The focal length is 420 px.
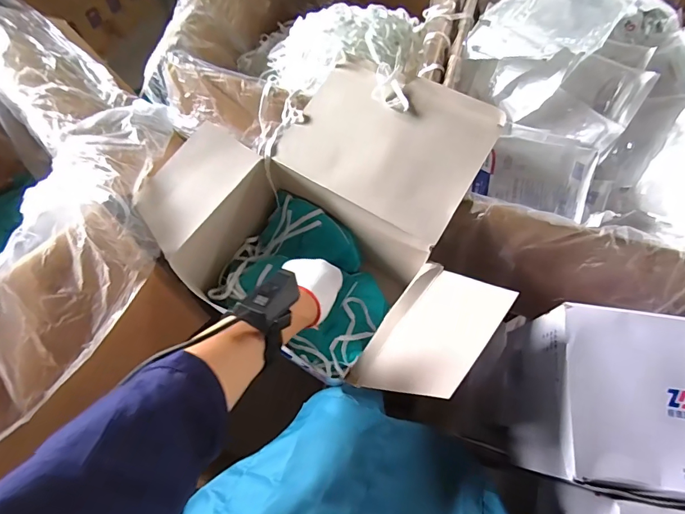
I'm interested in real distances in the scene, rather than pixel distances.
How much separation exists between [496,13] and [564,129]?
19.9 centimetres

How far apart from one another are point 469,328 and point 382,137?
0.28m

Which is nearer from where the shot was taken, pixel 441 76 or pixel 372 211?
pixel 372 211

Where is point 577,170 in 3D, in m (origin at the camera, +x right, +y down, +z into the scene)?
(0.335, -0.123, 0.592)

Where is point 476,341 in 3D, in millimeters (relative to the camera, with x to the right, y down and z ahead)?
(144, 91, 446)

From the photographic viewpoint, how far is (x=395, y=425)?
51.3 centimetres

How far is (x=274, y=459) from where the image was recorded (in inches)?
18.32

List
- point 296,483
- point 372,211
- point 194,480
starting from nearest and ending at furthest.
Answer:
point 194,480, point 296,483, point 372,211

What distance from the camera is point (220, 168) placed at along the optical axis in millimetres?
554

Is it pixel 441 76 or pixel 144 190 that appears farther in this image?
pixel 441 76

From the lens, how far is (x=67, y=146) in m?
0.54

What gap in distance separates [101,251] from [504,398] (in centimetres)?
60.5

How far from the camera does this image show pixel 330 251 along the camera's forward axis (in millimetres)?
644

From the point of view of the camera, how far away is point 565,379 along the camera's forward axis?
476 millimetres

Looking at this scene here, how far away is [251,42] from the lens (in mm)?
872

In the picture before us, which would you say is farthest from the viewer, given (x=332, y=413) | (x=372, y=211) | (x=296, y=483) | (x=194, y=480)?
(x=372, y=211)

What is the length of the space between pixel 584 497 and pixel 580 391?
0.467 feet

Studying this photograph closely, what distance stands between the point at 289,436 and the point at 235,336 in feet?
0.56

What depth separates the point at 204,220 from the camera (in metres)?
0.54

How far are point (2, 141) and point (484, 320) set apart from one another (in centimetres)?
96.9

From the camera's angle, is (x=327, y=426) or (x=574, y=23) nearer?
(x=327, y=426)

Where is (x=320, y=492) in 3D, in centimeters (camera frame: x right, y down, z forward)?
(-2.3, 24.7, 43.6)

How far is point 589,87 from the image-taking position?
0.60 metres
